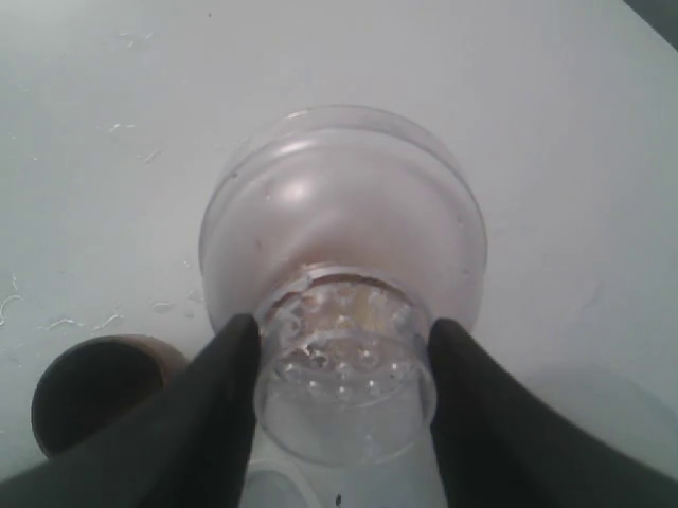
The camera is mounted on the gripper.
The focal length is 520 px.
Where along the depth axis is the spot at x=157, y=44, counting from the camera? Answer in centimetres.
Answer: 39.0 cm.
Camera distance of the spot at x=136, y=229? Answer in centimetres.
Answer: 35.1 cm.
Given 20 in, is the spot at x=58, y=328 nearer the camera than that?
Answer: Yes.
